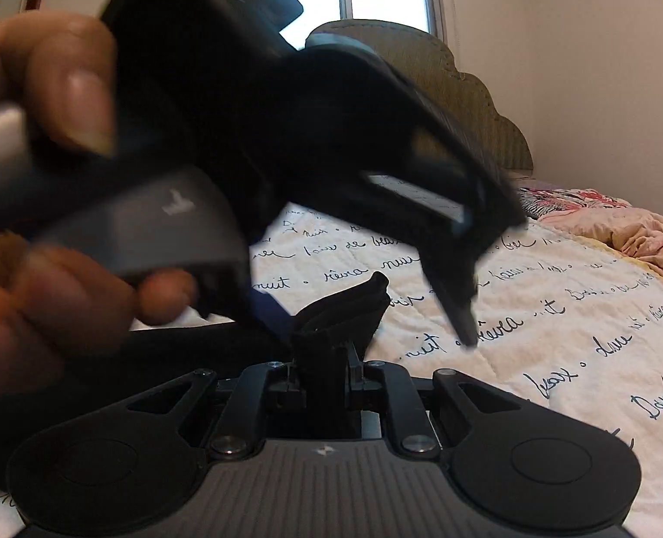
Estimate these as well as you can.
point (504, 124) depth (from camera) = 168.1 centimeters.
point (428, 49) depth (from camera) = 140.0 centimeters.
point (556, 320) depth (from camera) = 20.7 centimeters.
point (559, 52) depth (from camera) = 128.2 centimeters.
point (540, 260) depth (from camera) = 30.9 centimeters.
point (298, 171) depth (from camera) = 9.4 centimeters.
